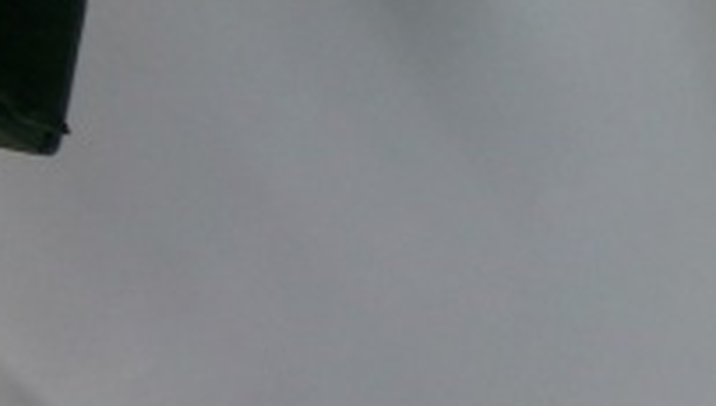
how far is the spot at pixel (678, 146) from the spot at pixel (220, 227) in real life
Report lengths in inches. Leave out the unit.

4.7

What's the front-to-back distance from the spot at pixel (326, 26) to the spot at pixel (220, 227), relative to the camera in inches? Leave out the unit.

1.2

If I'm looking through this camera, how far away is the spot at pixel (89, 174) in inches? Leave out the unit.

8.2

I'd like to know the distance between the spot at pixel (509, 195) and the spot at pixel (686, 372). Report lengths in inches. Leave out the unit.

2.9

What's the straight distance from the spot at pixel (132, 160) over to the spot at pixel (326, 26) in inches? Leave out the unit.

2.4

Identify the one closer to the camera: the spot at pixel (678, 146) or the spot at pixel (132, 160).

spot at pixel (678, 146)

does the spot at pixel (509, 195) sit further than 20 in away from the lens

No.

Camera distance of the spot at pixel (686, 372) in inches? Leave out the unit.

8.0

